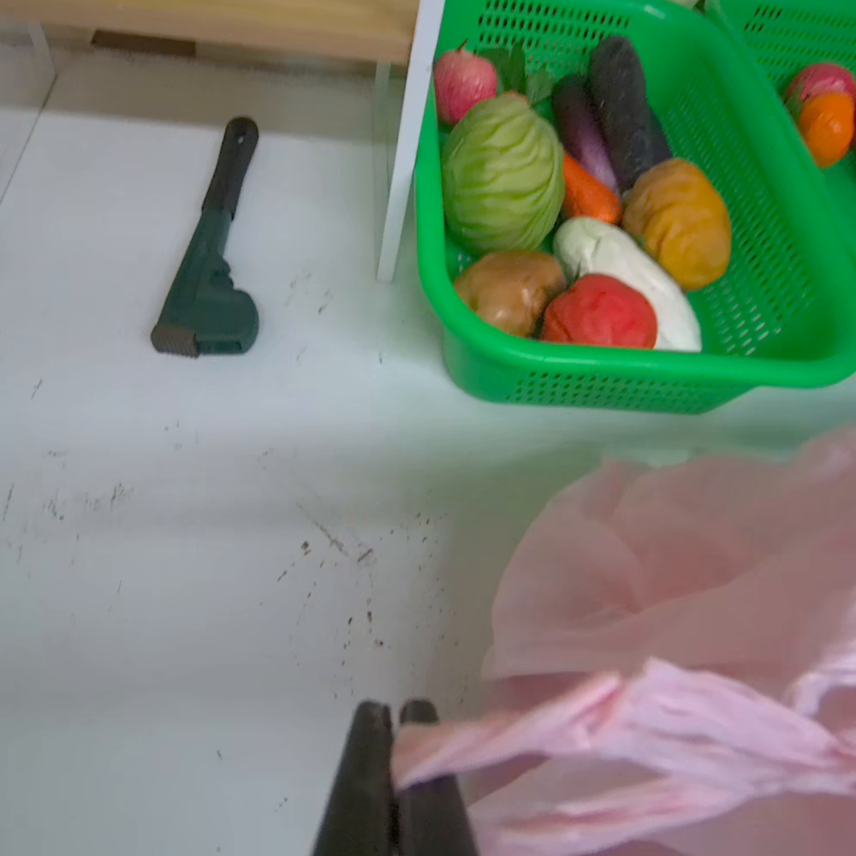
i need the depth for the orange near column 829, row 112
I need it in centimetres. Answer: 51.2 cm
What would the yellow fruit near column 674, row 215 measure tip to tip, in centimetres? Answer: 8.3 cm
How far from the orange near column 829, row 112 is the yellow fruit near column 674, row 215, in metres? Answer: 0.265 m
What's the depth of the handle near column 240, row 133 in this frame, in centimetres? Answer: 46.3 cm
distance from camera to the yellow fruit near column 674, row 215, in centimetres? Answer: 38.8 cm
